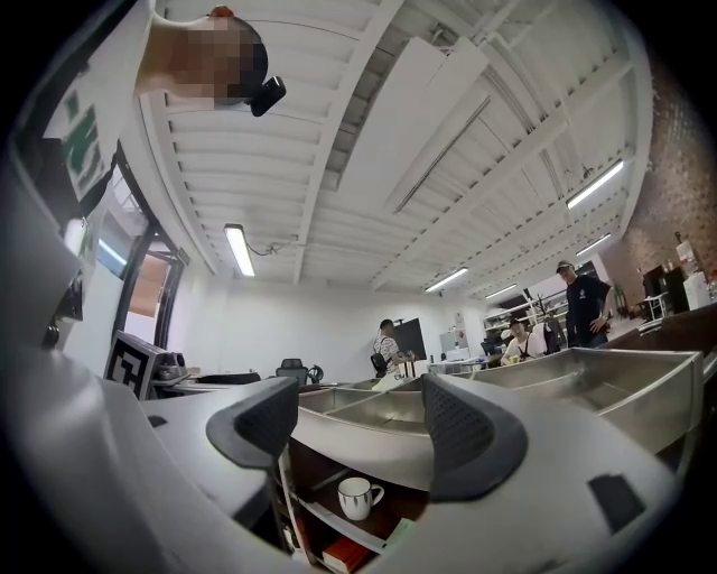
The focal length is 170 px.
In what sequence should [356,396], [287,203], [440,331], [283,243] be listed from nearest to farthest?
[356,396], [287,203], [283,243], [440,331]

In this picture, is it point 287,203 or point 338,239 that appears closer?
point 287,203

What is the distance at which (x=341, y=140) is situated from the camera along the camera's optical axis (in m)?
1.283

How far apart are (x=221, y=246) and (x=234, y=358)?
6.524 feet

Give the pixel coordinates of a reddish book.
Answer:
(342, 554)

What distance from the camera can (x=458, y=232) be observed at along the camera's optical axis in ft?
8.821

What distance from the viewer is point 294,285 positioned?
3.462 m

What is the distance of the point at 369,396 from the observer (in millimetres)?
461

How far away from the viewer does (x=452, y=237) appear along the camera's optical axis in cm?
280.1

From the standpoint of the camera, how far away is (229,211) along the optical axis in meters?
1.779

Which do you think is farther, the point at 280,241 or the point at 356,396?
the point at 280,241

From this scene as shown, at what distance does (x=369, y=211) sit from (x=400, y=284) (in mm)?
2580

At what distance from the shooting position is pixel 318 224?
230.1 centimetres

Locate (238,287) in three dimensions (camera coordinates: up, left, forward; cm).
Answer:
(3.2, 246.7, 296.9)

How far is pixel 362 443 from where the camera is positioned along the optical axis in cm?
18.4

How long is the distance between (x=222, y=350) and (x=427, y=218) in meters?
4.135

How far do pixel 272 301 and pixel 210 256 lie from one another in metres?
1.428

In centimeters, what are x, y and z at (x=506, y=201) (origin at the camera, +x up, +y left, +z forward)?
(135.0, -223.6, 194.9)
